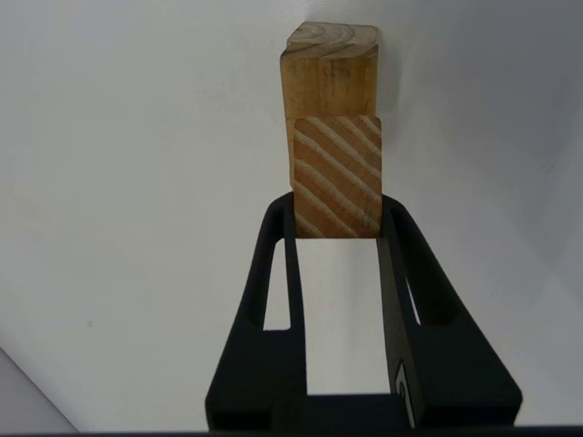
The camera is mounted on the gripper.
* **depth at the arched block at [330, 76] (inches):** 4.0
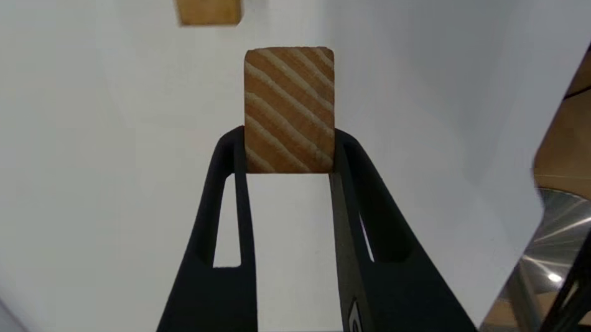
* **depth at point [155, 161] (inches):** 12.2
